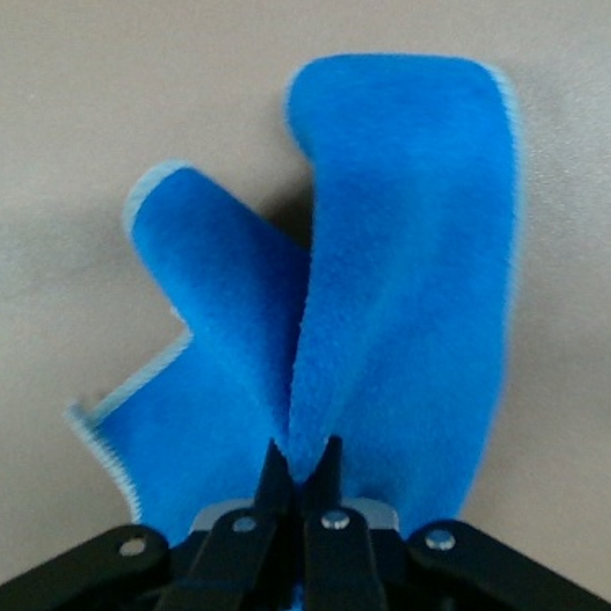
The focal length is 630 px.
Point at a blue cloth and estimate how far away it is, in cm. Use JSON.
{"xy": [365, 340], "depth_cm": 16.4}
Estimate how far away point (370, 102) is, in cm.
18.5
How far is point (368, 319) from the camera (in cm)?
16.3
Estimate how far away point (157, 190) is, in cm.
20.6
